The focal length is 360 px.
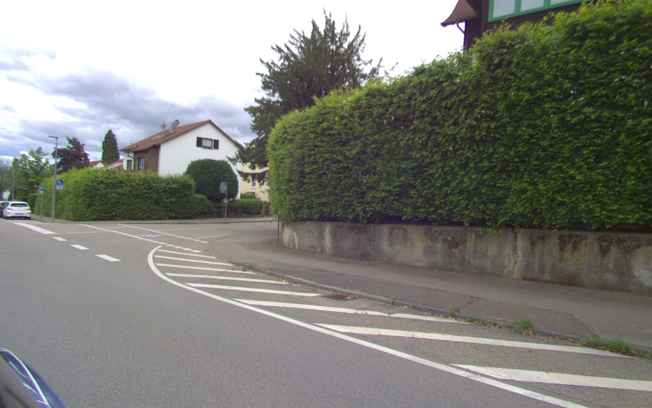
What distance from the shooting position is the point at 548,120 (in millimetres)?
6548

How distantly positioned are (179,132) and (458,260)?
36.2 m

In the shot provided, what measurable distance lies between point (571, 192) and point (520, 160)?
1.01 meters

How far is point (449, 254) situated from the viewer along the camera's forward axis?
8380 millimetres

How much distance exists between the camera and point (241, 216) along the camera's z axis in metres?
35.4

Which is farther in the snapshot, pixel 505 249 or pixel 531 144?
pixel 505 249

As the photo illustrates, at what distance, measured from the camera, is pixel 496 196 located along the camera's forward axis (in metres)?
7.45

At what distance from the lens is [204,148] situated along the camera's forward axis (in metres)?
38.8

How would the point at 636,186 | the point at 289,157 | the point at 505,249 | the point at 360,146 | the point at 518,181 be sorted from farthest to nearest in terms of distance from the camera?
the point at 289,157 > the point at 360,146 > the point at 505,249 > the point at 518,181 > the point at 636,186

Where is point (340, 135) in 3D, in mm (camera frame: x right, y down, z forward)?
(400, -1826, 9987)

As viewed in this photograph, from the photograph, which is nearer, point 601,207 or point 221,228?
point 601,207

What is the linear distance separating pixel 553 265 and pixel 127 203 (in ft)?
87.8

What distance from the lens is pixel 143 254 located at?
1160cm

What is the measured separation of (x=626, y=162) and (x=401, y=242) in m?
4.62

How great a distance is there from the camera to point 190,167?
104ft

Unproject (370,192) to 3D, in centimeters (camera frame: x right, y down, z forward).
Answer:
(114, -29, 938)

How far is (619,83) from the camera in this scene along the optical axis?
19.6ft

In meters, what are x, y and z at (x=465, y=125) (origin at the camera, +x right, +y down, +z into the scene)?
(2.88, -1.58, 7.55)

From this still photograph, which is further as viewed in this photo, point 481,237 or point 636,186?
point 481,237

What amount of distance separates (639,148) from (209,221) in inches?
1139

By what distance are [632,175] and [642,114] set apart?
959 millimetres

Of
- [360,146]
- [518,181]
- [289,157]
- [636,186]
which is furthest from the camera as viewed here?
[289,157]

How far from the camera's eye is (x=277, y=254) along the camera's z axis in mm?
11759
